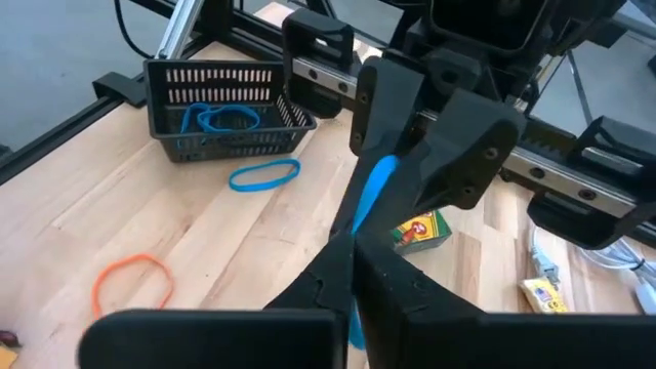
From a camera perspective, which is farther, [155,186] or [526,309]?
[526,309]

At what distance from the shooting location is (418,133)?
16.2 centimetres

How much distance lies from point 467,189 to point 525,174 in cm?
2.5

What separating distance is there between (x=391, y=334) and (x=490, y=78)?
131mm

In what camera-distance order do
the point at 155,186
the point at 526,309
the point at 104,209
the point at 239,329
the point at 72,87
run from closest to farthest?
the point at 239,329
the point at 104,209
the point at 155,186
the point at 526,309
the point at 72,87

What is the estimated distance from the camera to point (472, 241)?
1.231ft

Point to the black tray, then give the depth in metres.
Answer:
(221, 106), 0.392 metres

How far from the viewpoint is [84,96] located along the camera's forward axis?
4.417 feet

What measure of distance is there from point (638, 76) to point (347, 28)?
4785 mm

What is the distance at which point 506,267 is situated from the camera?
0.37 metres

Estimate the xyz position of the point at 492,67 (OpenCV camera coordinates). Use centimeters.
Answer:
(7.7, -5.5, 15.3)

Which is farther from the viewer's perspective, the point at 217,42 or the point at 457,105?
the point at 217,42

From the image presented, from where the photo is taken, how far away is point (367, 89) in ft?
0.51

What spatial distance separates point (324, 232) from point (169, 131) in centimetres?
19.8

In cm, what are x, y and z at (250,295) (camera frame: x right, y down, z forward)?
(-6.2, 9.1, 27.4)

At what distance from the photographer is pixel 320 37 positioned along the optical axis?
0.17 metres

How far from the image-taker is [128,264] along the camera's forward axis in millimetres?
263

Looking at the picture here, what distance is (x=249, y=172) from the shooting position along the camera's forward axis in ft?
1.15
